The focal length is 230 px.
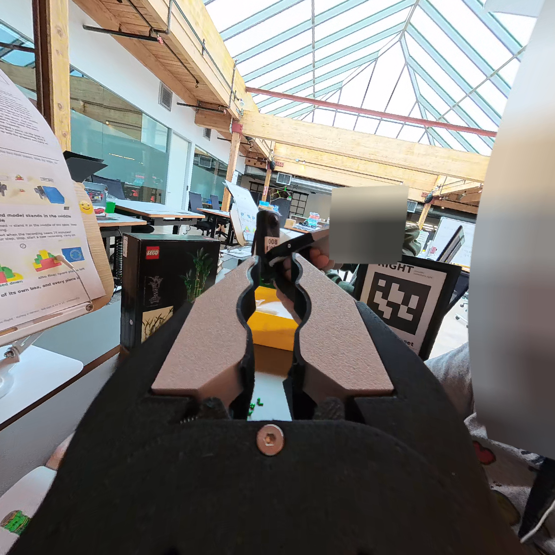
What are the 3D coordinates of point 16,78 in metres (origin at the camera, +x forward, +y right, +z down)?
(2.913, -3.267, -2.490)

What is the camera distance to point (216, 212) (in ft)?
14.842

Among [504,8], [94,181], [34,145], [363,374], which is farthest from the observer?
[94,181]

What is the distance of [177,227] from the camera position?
339.0 cm

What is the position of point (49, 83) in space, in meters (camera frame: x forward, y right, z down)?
(2.155, -2.112, -1.799)

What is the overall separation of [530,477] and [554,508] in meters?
0.029

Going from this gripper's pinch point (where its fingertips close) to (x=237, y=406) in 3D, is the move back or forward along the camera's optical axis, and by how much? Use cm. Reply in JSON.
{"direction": "forward", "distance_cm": 28.0}

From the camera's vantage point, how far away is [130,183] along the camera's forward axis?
4999mm

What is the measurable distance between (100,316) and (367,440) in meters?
0.739

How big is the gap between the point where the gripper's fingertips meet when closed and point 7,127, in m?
0.453

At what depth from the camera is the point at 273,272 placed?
1.247 ft

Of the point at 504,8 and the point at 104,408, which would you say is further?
the point at 504,8

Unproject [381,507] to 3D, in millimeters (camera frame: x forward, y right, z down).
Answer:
(41, 18, 41)

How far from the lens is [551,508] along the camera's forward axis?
23.3cm

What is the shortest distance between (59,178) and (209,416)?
50.0cm

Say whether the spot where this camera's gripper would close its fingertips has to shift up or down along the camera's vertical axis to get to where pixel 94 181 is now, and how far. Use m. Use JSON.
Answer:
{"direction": "up", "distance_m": 1.118}

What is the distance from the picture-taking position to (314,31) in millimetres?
4855

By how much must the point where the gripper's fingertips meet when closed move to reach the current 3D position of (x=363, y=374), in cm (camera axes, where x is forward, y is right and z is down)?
(-8.6, 2.5, 4.2)

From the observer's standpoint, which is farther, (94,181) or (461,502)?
(94,181)

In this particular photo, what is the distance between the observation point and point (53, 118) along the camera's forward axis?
2238mm

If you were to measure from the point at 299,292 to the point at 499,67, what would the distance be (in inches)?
305.20

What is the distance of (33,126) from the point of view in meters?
0.353

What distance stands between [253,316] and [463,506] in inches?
22.84

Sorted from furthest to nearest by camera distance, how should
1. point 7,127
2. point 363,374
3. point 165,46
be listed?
point 165,46 → point 7,127 → point 363,374

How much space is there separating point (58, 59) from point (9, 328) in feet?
10.697

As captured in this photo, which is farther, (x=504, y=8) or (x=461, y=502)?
(x=504, y=8)

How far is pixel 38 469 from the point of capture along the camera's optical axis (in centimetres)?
27.9
